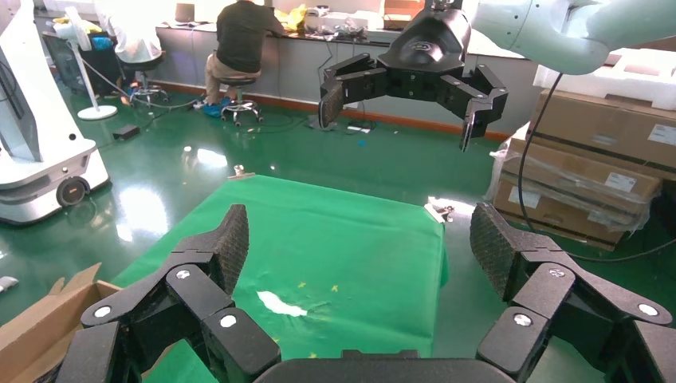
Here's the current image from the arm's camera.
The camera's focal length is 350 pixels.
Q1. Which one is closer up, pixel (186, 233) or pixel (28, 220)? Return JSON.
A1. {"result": "pixel (186, 233)"}

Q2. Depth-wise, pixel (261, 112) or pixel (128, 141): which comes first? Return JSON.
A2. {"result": "pixel (128, 141)"}

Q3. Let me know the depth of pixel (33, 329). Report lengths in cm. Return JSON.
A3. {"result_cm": 51}

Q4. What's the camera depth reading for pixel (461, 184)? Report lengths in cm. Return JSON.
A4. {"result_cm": 235}

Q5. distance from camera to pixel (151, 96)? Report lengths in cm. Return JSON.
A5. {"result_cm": 359}

